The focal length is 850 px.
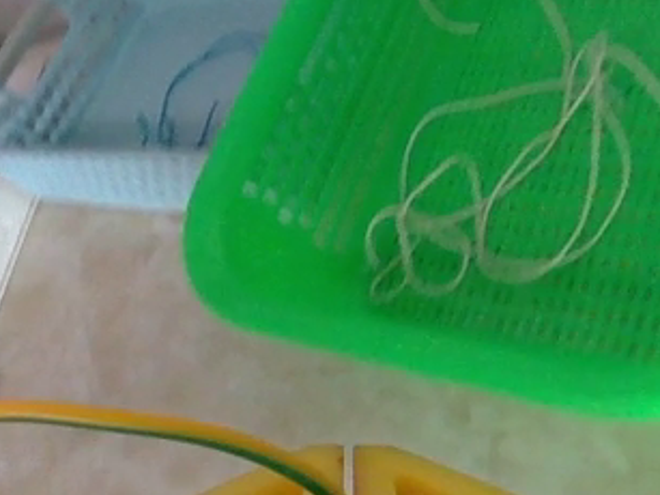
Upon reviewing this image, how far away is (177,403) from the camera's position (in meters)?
0.469

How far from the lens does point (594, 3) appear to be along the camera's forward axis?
44.3 centimetres

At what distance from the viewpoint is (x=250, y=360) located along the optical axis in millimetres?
457

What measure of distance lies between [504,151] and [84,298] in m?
0.293

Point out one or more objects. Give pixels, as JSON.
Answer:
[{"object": "yellow-green cable", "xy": [80, 418]}]

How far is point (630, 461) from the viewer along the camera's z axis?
0.329 m

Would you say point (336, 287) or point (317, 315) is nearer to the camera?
point (317, 315)

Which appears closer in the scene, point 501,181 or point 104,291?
point 501,181

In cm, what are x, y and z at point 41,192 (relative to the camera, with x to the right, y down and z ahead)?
(-21.1, -4.1, 62.1)

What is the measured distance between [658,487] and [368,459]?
0.267 meters

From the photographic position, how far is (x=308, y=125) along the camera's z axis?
42.0cm

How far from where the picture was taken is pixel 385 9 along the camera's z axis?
1.491 feet

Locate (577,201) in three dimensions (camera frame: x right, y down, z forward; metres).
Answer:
(0.114, -0.022, 0.389)

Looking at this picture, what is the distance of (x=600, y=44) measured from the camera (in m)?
0.424

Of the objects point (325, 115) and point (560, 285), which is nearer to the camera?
point (560, 285)

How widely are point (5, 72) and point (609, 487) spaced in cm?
50.0

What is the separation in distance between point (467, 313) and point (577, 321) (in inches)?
2.02

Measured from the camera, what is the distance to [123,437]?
1.565ft
